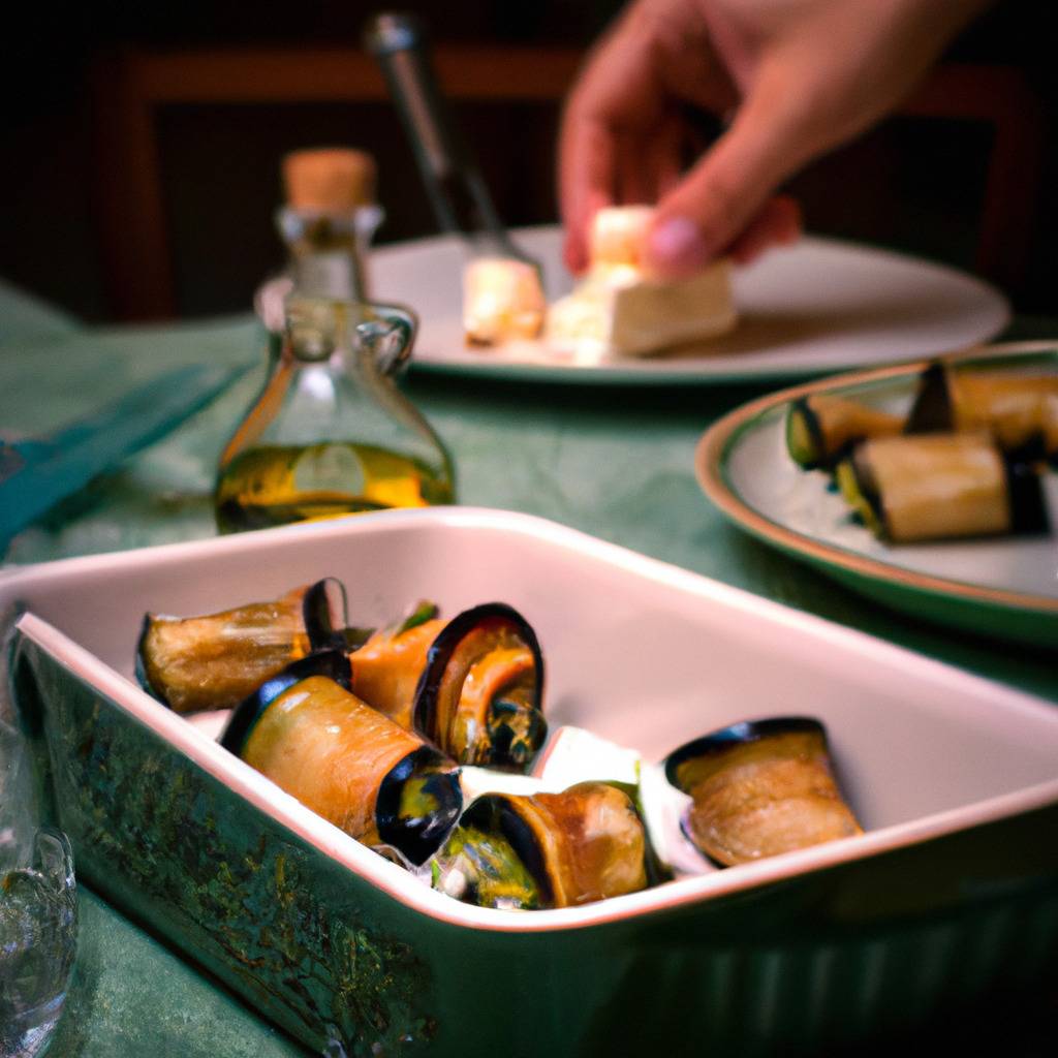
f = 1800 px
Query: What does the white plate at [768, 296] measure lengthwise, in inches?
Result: 10.0 inches
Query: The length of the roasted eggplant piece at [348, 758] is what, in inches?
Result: 2.1 inches
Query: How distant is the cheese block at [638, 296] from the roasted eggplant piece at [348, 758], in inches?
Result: 12.4 inches
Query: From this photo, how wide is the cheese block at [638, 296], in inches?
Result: 2.7 inches
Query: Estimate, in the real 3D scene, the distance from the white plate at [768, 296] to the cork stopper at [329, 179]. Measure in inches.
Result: 8.0 inches
